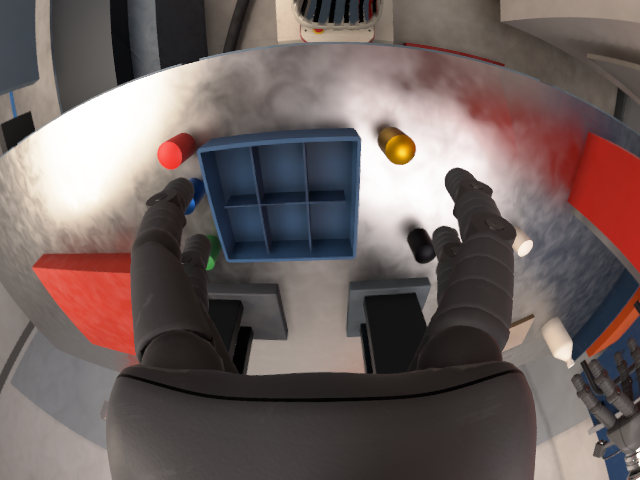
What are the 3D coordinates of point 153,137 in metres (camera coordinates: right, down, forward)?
(-0.280, -0.173, 0.351)

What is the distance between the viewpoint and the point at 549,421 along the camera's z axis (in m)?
1.50

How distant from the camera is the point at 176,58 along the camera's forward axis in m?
0.69

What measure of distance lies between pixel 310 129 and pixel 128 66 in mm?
796

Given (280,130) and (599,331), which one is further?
(599,331)

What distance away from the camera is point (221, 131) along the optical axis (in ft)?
1.17

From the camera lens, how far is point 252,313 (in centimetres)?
55.7

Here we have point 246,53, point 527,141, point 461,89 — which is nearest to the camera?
point 246,53

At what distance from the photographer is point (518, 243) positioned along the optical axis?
43.2 centimetres

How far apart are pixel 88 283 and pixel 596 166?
1220 mm

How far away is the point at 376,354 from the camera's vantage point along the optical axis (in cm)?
41.4

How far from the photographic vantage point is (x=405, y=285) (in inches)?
20.61

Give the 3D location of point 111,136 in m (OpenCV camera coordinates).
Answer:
(-0.379, -0.188, 0.339)

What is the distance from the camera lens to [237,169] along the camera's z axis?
39.3 cm

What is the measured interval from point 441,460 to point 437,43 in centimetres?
142.7

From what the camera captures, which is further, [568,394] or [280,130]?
[568,394]

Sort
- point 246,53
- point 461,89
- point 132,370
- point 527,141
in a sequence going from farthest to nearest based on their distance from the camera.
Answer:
1. point 527,141
2. point 461,89
3. point 246,53
4. point 132,370

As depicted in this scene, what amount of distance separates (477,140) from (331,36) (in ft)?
2.42

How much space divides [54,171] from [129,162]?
264 millimetres

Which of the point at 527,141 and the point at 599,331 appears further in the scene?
the point at 599,331

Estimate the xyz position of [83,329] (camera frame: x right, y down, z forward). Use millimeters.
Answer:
(-856, 324, 623)

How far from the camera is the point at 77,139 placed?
329mm

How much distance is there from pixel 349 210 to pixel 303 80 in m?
0.23
